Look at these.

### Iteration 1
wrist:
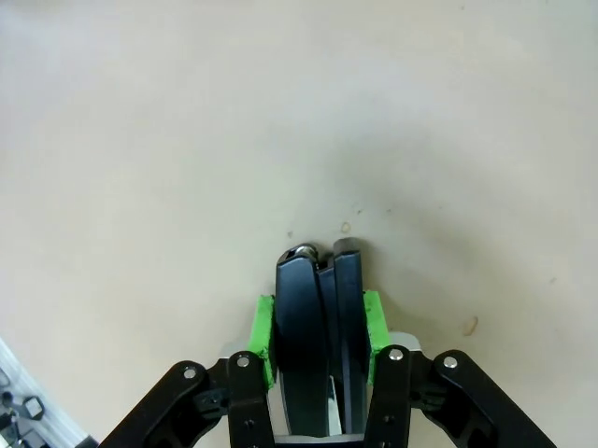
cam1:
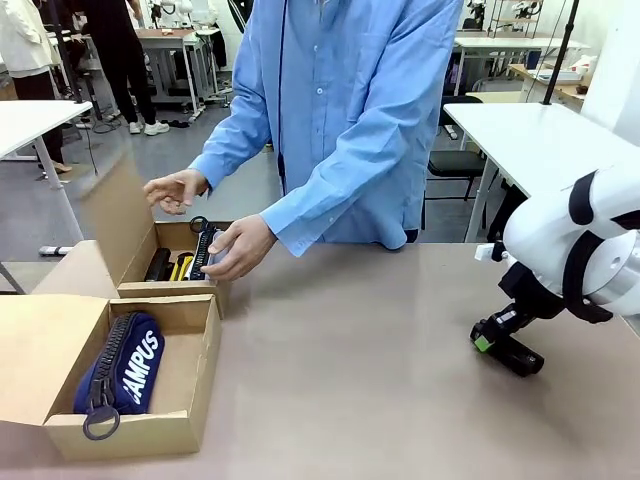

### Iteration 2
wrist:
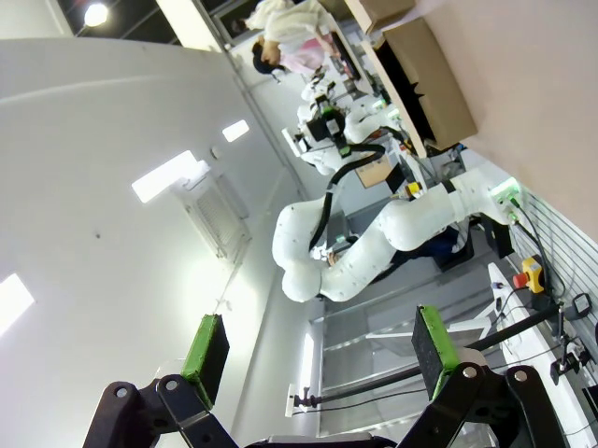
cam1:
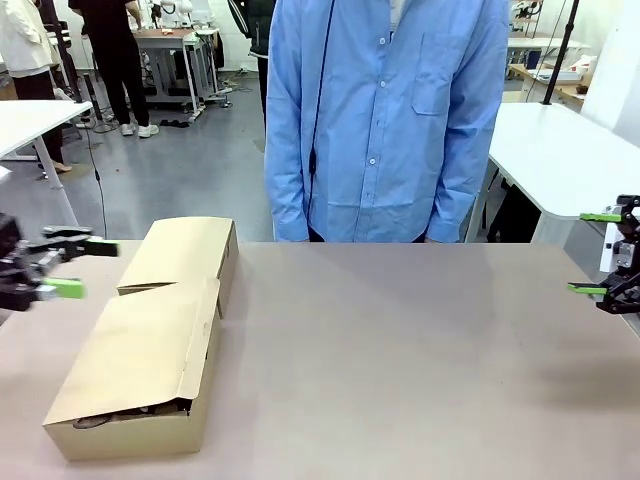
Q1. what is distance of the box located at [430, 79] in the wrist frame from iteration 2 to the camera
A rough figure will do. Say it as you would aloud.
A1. Fifty-three centimetres.

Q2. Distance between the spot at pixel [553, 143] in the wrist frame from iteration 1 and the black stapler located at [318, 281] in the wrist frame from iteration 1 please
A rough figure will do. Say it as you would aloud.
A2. Thirteen centimetres.

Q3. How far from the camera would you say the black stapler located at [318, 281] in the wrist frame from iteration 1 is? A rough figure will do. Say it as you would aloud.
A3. Thirteen centimetres.

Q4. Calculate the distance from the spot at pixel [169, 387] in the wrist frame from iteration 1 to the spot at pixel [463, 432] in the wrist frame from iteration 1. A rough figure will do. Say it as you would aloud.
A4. Nine centimetres.

